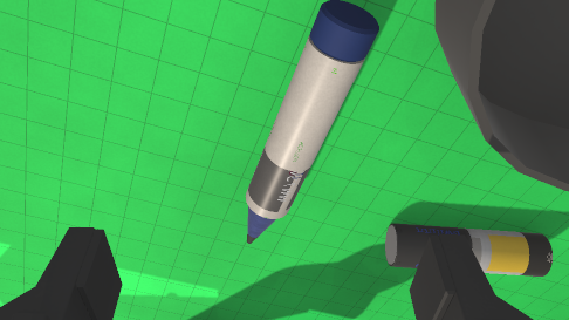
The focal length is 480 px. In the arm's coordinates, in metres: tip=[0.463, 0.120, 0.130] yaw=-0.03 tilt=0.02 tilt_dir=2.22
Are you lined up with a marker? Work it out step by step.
Marker: at (308, 109)
Where the gripper would land: (271, 107)
Gap right in the picture ~ 0.011 m
Gap up in the picture ~ 0.011 m
Picture right, in the arm's axes = (cos(yaw), sin(yaw)) = (cos(-0.03), sin(-0.03)) = (1.000, -0.030)
Picture up, in the arm's axes = (-sin(yaw), cos(yaw)) = (0.030, 1.000)
Move = gap right * picture right + gap up * picture up = 0.011 * (1.000, -0.030) + 0.011 * (0.030, 1.000) = (0.011, 0.011) m
New position = tip + move = (0.463, 0.120) + (0.011, 0.011) = (0.474, 0.131) m
Distance to move = sqrt(0.011**2 + 0.011**2) = 0.016 m
Lined up (within 0.02 m)? 0.016 < 0.02, so yes
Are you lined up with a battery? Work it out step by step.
Battery: at (484, 243)
Where the gripper would land: (271, 107)
Gap right in the picture ~ 0.089 m
Gap up in the picture ~ -0.056 m
Picture right, in the arm's axes = (cos(yaw), sin(yaw)) = (cos(-0.03), sin(-0.03)) = (1.000, -0.030)
Picture up, in the arm's axes = (-sin(yaw), cos(yaw)) = (0.030, 1.000)
Move = gap right * picture right + gap up * picture up = 0.089 * (1.000, -0.030) + (-0.056) * (0.030, 1.000) = (0.087, -0.059) m
New position = tip + move = (0.463, 0.120) + (0.087, -0.059) = (0.550, 0.061) m
Distance to move = sqrt(0.087**2 + (-0.059)**2) = 0.105 m
Lined up (within 0.02 m)? 0.105 >= 0.02, so no
